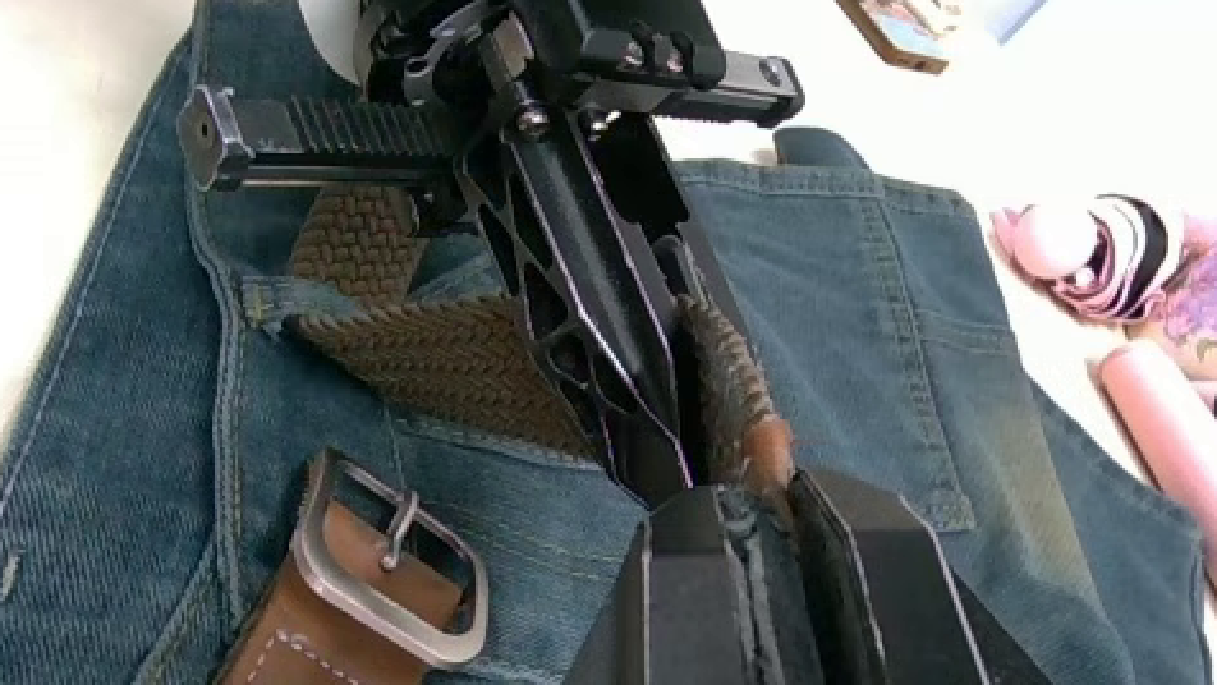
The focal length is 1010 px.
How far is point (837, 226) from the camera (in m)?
0.397
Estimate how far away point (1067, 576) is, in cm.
34.6
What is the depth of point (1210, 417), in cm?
49.8
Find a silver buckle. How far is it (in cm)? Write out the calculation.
Pixel: (446, 647)
Endpoints: (306, 509), (487, 619)
Size in pixels = sqrt((487 - 306)^2 + (619 - 509)^2) = 212 px
Real size: about 3.9 cm
Depth = focal length * real size / size in pixels = 1010 * 3.9 / 212 = 18.6 cm
